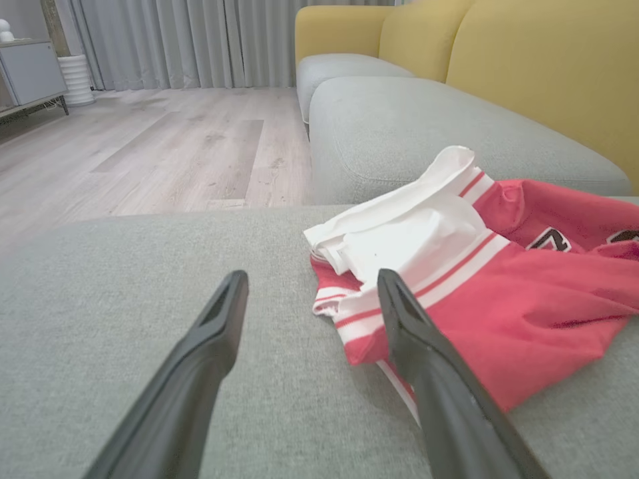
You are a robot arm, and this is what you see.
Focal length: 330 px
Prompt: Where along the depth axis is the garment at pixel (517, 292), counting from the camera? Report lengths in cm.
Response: 20.4

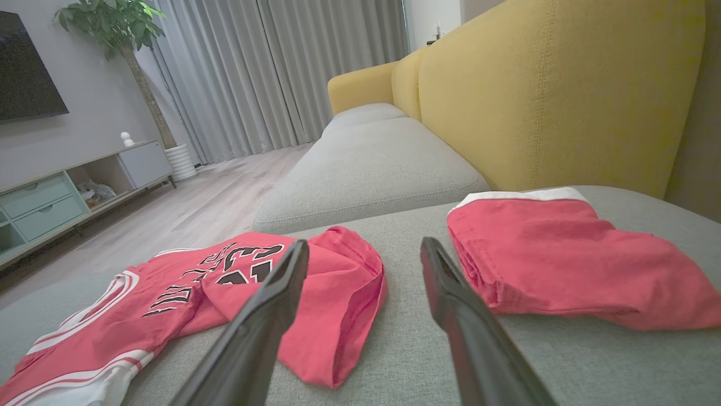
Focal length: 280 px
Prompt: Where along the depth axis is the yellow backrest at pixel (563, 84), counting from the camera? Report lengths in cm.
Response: 45.1

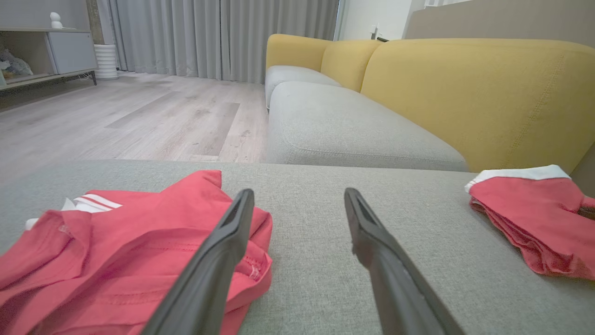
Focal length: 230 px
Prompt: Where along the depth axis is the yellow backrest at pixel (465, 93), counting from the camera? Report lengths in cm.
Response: 73.7

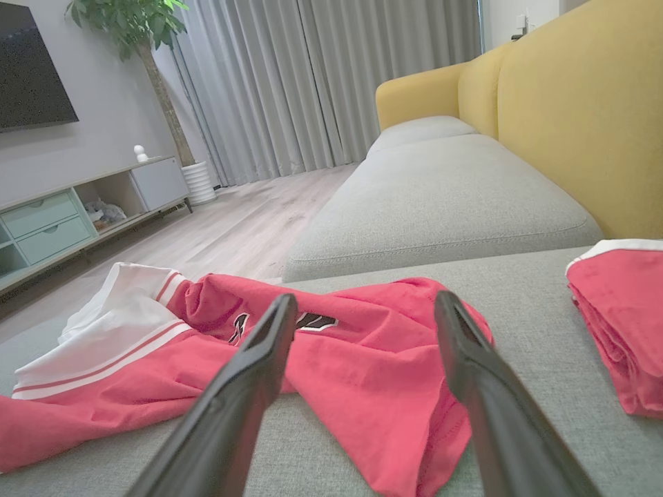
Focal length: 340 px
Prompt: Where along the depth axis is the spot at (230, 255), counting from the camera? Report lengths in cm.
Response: 178.6

